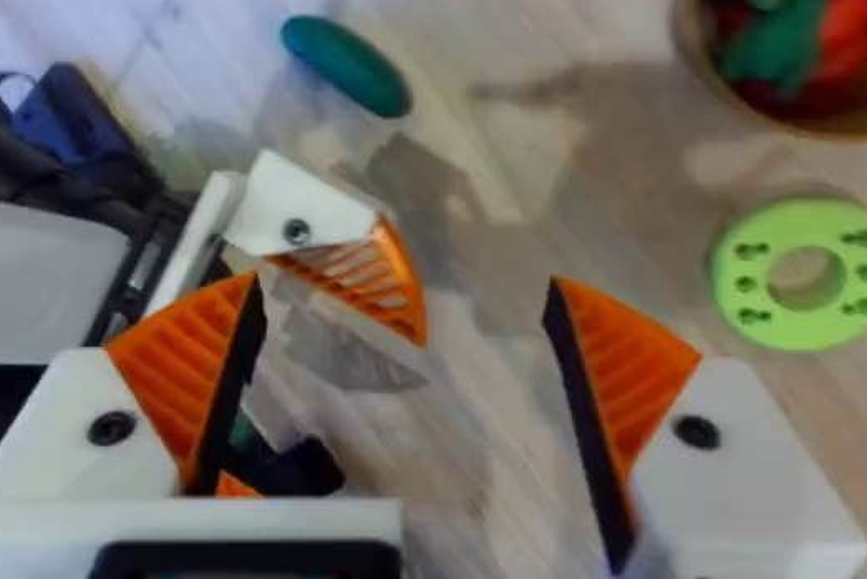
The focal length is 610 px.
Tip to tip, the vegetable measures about 9.1 centimetres.
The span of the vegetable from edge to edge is 3.3 centimetres.
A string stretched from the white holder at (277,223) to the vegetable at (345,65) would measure 15.8 centimetres.
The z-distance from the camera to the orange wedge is 25.4 centimetres.
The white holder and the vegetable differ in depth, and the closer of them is the white holder.
